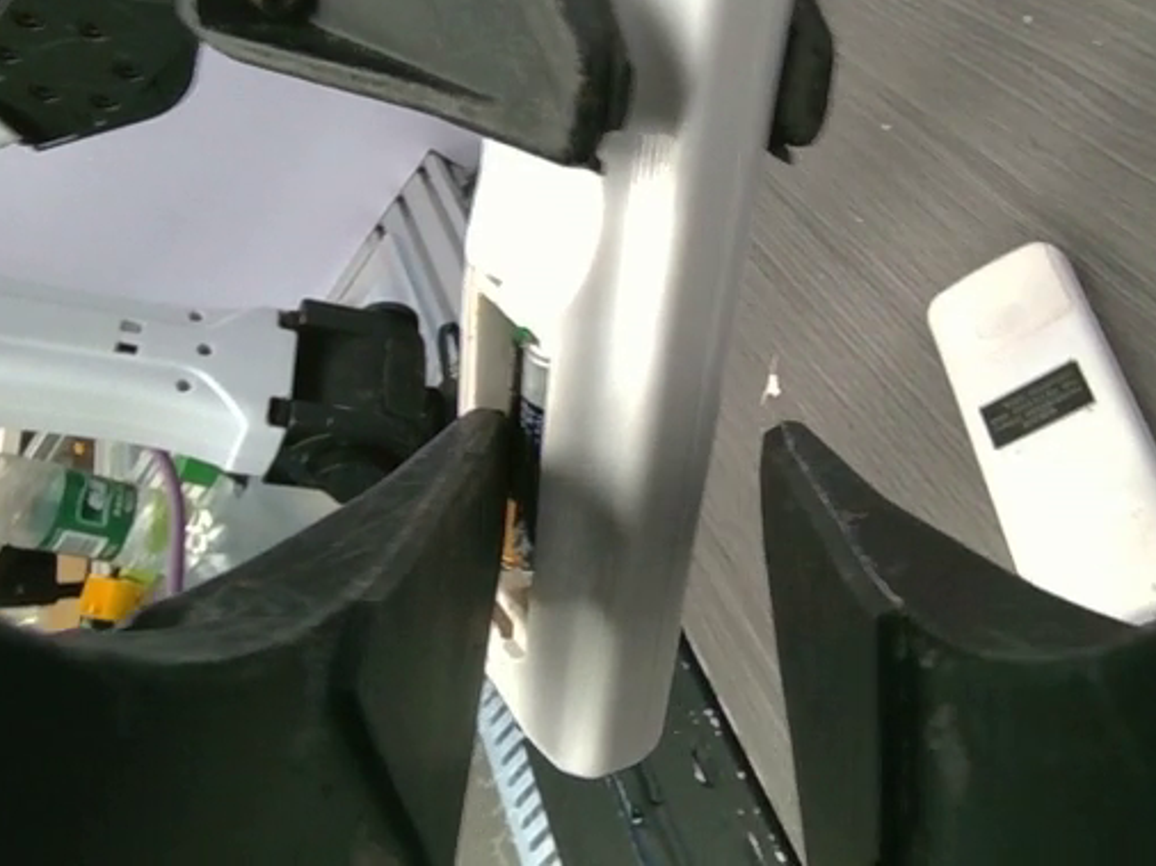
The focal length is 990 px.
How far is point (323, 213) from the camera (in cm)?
76.9
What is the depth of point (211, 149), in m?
0.70
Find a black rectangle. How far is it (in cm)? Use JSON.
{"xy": [1054, 396], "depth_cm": 33.1}
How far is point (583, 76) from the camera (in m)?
0.09
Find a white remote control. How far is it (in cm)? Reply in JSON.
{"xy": [1106, 547], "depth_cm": 30.2}
